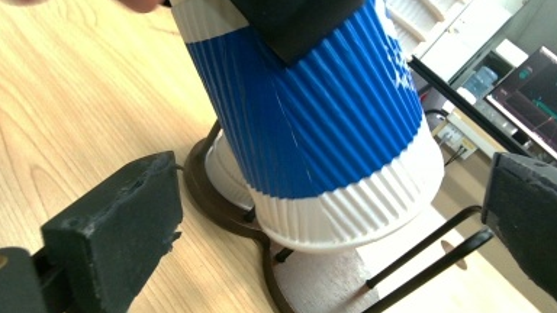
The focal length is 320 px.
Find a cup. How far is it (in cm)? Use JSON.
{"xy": [318, 123], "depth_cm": 7.7}
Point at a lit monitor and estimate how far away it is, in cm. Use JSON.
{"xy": [556, 107], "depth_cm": 157.4}
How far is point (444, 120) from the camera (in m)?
1.491
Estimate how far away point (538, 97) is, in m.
1.599
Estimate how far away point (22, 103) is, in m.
0.206
